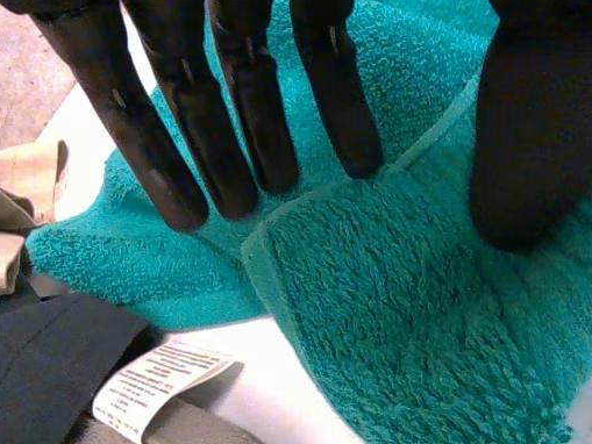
1. I need the actual distance from the dark garment located at (22, 392) to the point at (100, 133), not the on-screen one.
Options: 0.266 m | 0.136 m
0.266 m
2. I need the actual distance from the white label located at (156, 385) to the point at (123, 422), not the on-screen one.
0.015 m
3. I need the actual distance from the point at (20, 267) to the point at (91, 388), not the on-screen one.
Options: 0.214 m | 0.098 m
0.098 m
